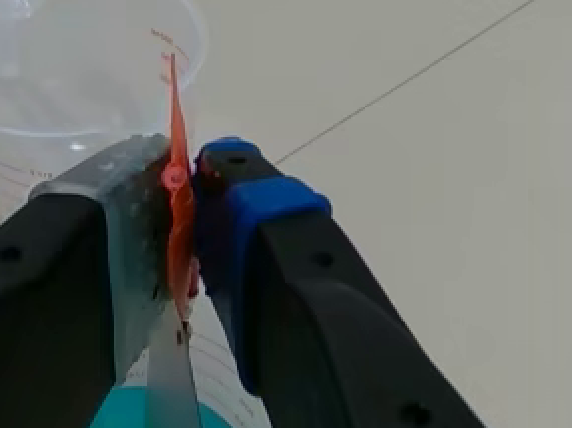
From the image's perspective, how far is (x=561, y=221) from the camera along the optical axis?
35.3 centimetres

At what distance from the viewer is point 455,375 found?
1.002 ft

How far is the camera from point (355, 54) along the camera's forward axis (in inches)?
15.93

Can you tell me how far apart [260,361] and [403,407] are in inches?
1.48

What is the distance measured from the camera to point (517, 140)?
0.380 meters

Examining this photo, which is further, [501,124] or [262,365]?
[501,124]

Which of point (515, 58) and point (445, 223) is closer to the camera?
point (445, 223)

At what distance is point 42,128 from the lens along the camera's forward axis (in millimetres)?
357

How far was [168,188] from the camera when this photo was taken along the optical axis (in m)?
0.121

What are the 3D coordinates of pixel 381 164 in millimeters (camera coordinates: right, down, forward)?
(44, -24, 363)

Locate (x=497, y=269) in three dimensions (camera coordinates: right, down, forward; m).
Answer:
(0.089, 0.023, 0.335)

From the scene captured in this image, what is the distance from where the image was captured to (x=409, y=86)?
0.395 meters

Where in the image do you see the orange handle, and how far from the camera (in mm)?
(178, 192), 121 mm

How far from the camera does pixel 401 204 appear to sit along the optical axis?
1.151 ft

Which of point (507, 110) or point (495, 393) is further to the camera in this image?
point (507, 110)

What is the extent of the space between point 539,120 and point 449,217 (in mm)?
82

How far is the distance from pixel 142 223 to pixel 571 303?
0.845 ft

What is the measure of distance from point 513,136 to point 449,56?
0.194 ft
